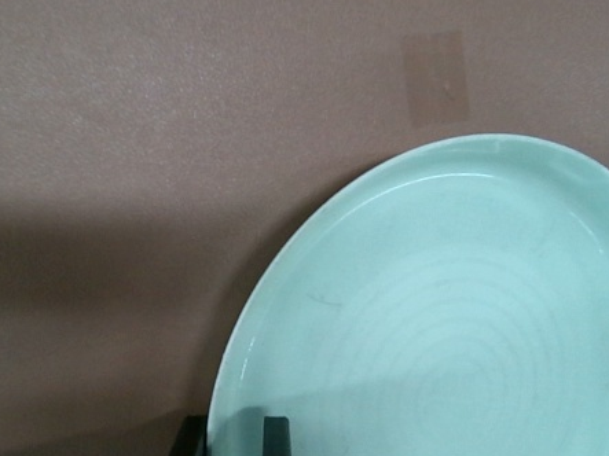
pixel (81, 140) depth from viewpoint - 5.6 inches
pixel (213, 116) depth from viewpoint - 6.0 inches
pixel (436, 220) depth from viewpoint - 6.8 inches
